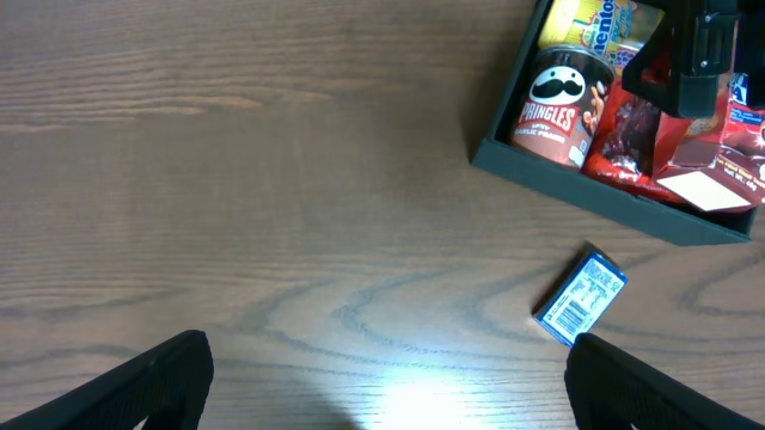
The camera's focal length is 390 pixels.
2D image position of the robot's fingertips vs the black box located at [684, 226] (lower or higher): lower
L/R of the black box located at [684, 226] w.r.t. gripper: right
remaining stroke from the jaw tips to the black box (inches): 7
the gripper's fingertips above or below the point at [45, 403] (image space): above
